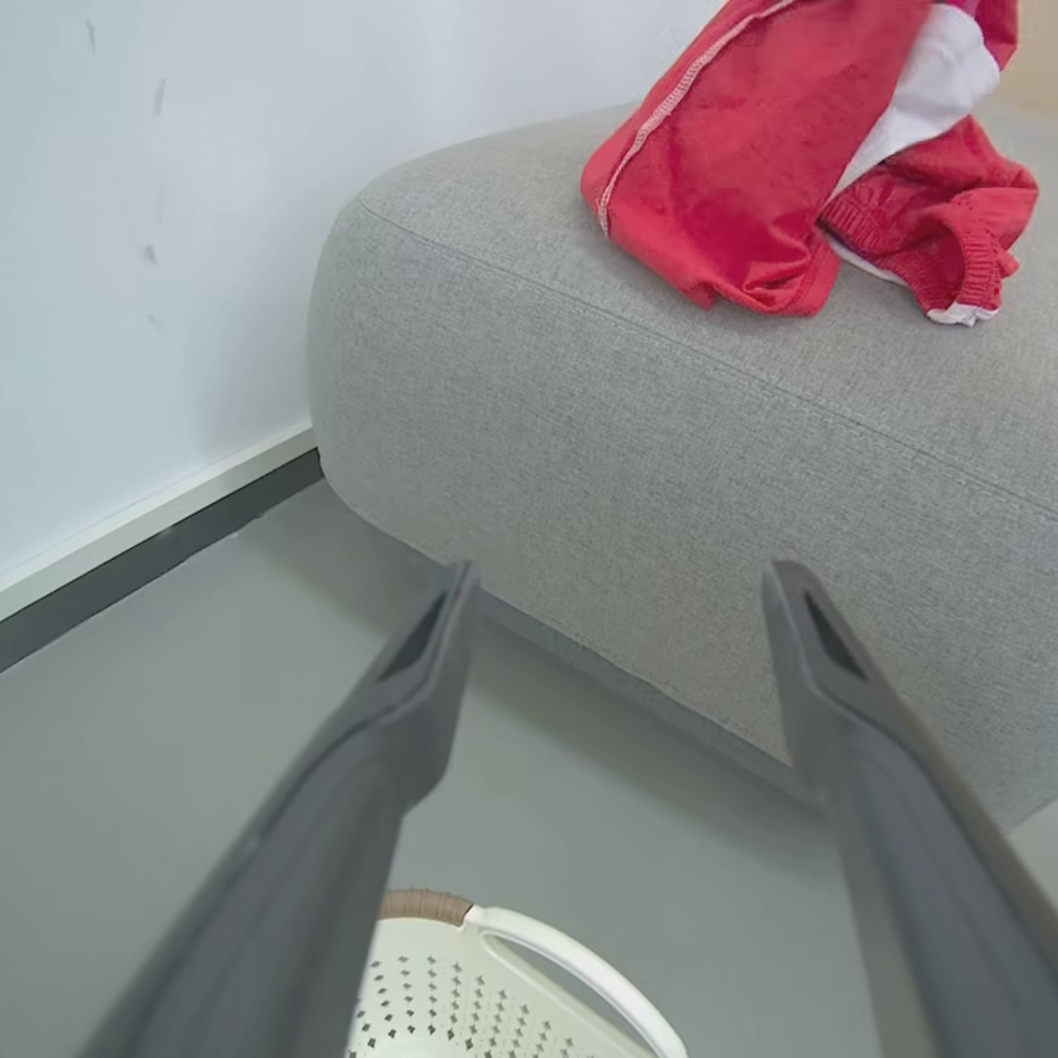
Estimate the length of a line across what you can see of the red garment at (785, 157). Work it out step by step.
Actual size ≈ 22.1 cm
Opposite edges: (592, 157), (999, 157)
Size in the image = 999 - 592 = 407 px
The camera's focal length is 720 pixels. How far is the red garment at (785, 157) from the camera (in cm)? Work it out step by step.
Distance = focal length · actual size / size in the image = 720 · 22.1 / 407 = 39.1 cm
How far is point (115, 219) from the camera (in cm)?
44.4
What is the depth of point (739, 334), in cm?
36.8
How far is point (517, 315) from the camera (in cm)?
39.3
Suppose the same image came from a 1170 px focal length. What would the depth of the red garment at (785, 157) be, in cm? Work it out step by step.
Distance = focal length · actual size / size in the image = 1170 · 22.1 / 407 = 63.5 cm
